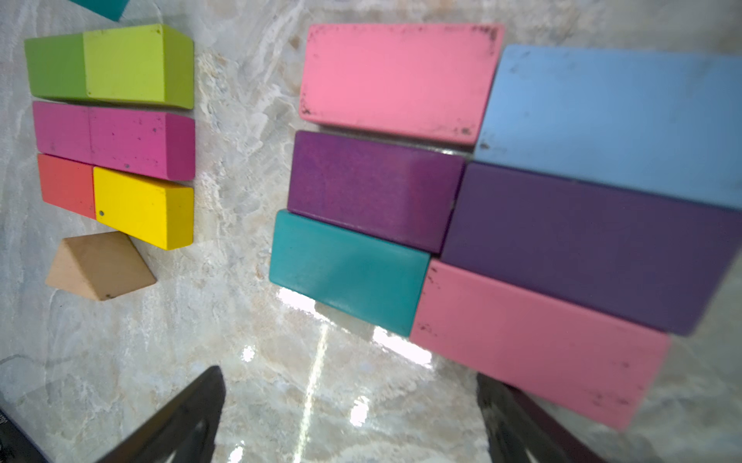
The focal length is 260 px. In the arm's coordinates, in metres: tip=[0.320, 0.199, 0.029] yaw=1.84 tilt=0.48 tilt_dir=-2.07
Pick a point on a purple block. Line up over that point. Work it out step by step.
Purple block: at (375, 188)
Going straight down, the gripper lands at: (372, 349)
Gap right in the image: about 0.004 m
Gap up in the image: about 0.064 m
Image right, in the arm's axes = (cos(yaw), sin(yaw)) = (cos(1.84), sin(1.84)) = (-0.266, 0.964)
Image up, in the arm's axes = (-sin(yaw), cos(yaw)) = (-0.964, -0.266)
Move = gap right * image right + gap up * image up = 0.004 * (-0.266, 0.964) + 0.064 * (-0.964, -0.266) = (-0.063, -0.013) m
Target = tip + move = (0.320, 0.199) + (-0.063, -0.013) = (0.257, 0.186) m
Length of the move = sqrt((-0.063)^2 + (-0.013)^2) = 0.064 m
Lined up already (within 0.02 m)? 0.064 >= 0.02, so no
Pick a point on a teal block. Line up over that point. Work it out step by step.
Teal block: at (356, 272)
Going straight down, the gripper lands at: (372, 349)
Gap right in the image: about -0.003 m
Gap up in the image: about 0.036 m
Image right, in the arm's axes = (cos(yaw), sin(yaw)) = (cos(1.84), sin(1.84)) = (-0.266, 0.964)
Image up, in the arm's axes = (-sin(yaw), cos(yaw)) = (-0.964, -0.266)
Move = gap right * image right + gap up * image up = -0.003 * (-0.266, 0.964) + 0.036 * (-0.964, -0.266) = (-0.034, -0.012) m
Target = tip + move = (0.320, 0.199) + (-0.034, -0.012) = (0.286, 0.187) m
Length of the move = sqrt((-0.034)^2 + (-0.012)^2) = 0.036 m
Lined up already (within 0.02 m)? 0.036 >= 0.02, so no
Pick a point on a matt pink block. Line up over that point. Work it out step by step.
Matt pink block: at (586, 359)
Going straight down, the gripper lands at: (372, 349)
Gap right in the image: about 0.067 m
Gap up in the image: about 0.020 m (as if seen from straight overhead; perspective puts the point's pixel below the landing spot)
Image right, in the arm's axes = (cos(yaw), sin(yaw)) = (cos(1.84), sin(1.84)) = (-0.266, 0.964)
Image up, in the arm's axes = (-sin(yaw), cos(yaw)) = (-0.964, -0.266)
Move = gap right * image right + gap up * image up = 0.067 * (-0.266, 0.964) + 0.020 * (-0.964, -0.266) = (-0.037, 0.059) m
Target = tip + move = (0.320, 0.199) + (-0.037, 0.059) = (0.283, 0.258) m
Length of the move = sqrt((-0.037)^2 + 0.059^2) = 0.070 m
Lined up already (within 0.02 m)? 0.070 >= 0.02, so no
